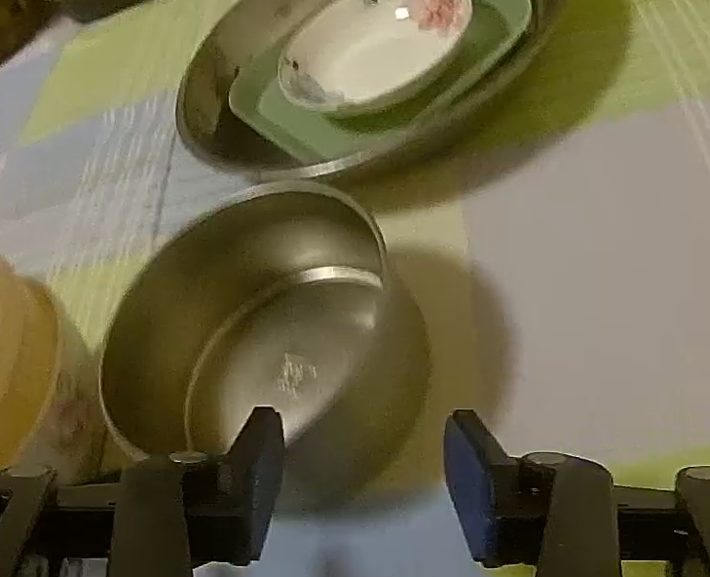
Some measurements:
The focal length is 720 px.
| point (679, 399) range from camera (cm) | 20.7 |
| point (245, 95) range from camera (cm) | 39.0 |
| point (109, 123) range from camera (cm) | 47.9 |
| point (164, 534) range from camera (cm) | 7.9 |
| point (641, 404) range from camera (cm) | 21.2 |
